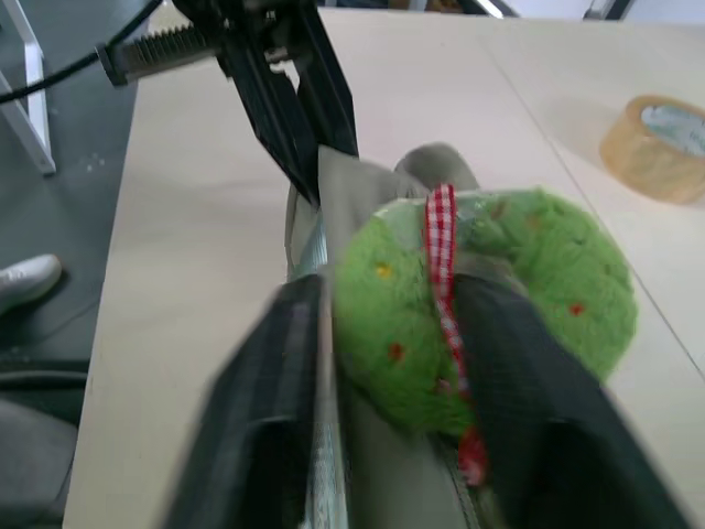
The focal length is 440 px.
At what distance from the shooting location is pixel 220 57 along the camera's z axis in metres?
0.16

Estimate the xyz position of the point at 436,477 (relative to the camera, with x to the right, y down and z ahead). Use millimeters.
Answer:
(18, 44, 88)

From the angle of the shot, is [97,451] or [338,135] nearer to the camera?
[338,135]

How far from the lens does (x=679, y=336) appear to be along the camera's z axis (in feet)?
1.00

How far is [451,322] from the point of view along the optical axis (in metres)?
0.09

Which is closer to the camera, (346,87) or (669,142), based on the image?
(346,87)

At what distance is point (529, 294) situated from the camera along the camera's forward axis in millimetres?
103

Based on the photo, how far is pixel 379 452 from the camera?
0.309 feet

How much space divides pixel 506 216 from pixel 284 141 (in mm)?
80

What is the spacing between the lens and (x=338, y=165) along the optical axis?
0.13 metres

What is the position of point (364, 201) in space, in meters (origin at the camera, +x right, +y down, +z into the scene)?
(0.005, -0.018, 0.127)

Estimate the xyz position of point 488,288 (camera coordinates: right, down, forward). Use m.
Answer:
(0.028, 0.005, 0.088)

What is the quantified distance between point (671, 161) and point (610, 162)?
4.9cm

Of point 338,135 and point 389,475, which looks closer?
point 389,475

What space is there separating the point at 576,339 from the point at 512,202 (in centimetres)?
3.6

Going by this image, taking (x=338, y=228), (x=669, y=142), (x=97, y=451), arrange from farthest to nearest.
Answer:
(x=669, y=142)
(x=97, y=451)
(x=338, y=228)

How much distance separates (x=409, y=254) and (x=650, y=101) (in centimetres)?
45.9

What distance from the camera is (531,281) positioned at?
10.3 cm

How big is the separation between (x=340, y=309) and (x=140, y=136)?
14.01 inches

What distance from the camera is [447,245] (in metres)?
0.10

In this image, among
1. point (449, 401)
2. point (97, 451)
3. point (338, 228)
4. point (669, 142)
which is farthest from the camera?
point (669, 142)

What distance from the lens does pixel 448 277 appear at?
9.4 centimetres
